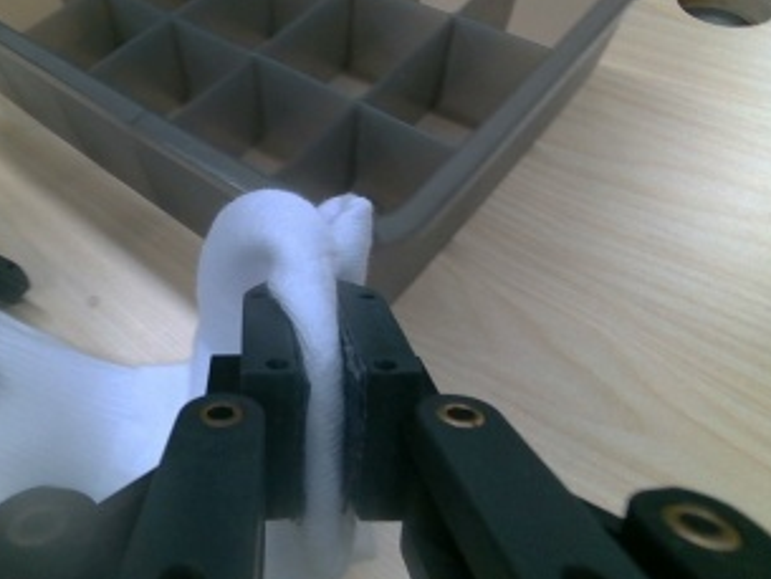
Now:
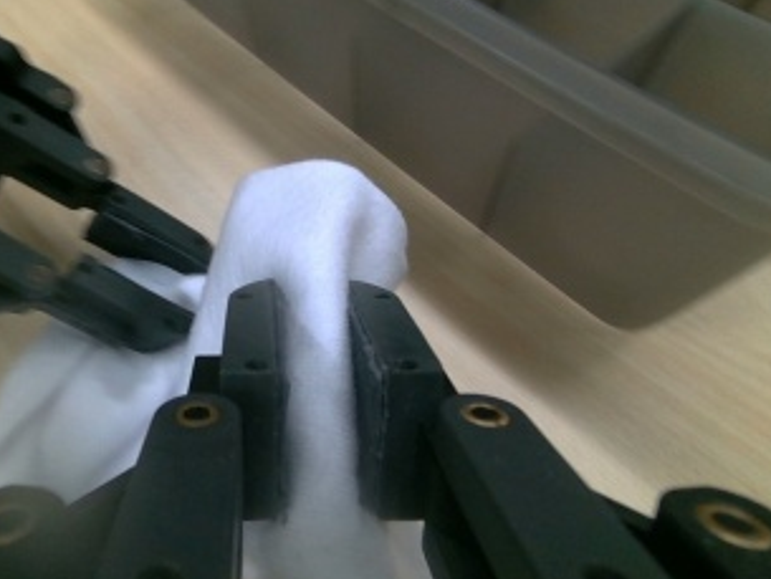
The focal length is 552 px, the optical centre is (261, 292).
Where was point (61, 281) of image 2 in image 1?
moved
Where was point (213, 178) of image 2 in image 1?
[58, 257]
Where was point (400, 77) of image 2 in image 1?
[168, 172]
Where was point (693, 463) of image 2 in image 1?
hidden
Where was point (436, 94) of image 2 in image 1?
[188, 183]
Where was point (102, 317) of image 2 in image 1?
moved
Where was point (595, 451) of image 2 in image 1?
hidden
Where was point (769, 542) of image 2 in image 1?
on the gripper
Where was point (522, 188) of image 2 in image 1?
hidden
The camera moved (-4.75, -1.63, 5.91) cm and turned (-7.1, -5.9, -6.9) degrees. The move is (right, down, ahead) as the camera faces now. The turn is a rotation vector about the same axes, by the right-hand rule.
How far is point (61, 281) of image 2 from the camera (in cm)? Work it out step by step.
Same point in image 1: it moved, so can't triangulate
Estimated depth ~ 13.9 cm
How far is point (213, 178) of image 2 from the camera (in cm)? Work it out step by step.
Same point in image 1: (58, 257)
Lens distortion: small
Without the rotation = (58, 257) rotated by (7.1, 5.9, 6.9) degrees = (127, 169)
Disparity in x = 127 - 213 = -86 px
Pixels from centre = 127 - 261 = -134 px
Depth = (focal length * move right - pixels from centre * move ahead) / disparity = (552 * (-4.75) - (-134) * 5.91) / (-86) = (-2622 - (-791.94)) / (-86) = -1830.06 / (-86) = 21.3 cm
